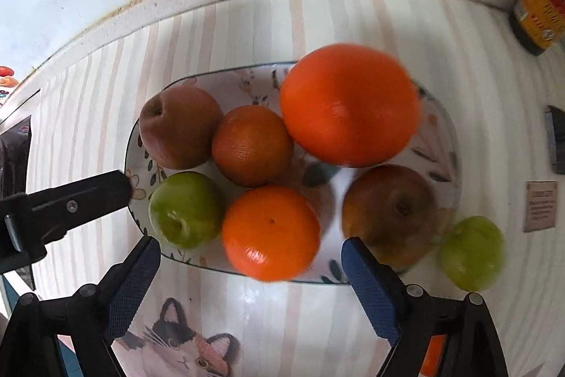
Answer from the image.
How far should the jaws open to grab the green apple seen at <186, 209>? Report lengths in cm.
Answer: 5cm
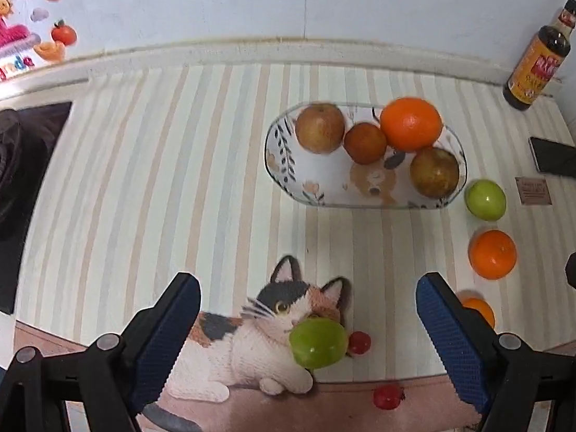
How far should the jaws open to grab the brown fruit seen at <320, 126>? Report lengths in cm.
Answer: 6cm
